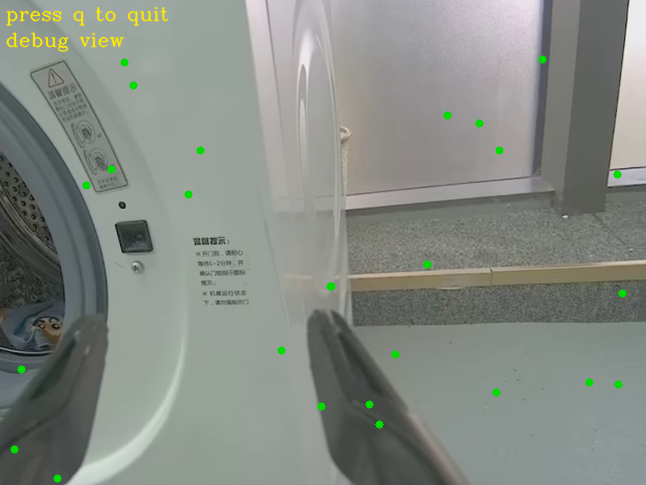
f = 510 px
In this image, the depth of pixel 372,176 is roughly 139 centimetres.
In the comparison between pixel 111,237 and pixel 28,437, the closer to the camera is pixel 28,437.
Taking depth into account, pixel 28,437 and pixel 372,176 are 135 centimetres apart.
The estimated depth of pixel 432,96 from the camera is 131 centimetres.
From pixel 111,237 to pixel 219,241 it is 9 centimetres.
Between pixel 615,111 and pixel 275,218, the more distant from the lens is pixel 615,111.
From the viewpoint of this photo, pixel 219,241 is 30 centimetres away.
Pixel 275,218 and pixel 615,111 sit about 109 centimetres from each other.
